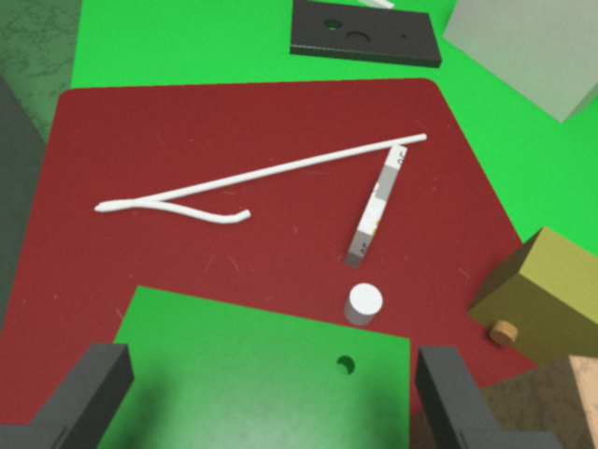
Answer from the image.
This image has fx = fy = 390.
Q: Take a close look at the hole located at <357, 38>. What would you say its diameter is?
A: 2.8 cm
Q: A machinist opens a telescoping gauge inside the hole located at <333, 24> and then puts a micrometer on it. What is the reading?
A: 2.1 cm
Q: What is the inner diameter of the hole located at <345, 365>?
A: 0.9 cm
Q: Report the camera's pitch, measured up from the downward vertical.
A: 33 deg
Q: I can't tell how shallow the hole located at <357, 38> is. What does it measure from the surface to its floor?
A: 0.4 cm
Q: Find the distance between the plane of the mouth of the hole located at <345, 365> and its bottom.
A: 1.7 cm
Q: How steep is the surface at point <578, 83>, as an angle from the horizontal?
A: 90 deg
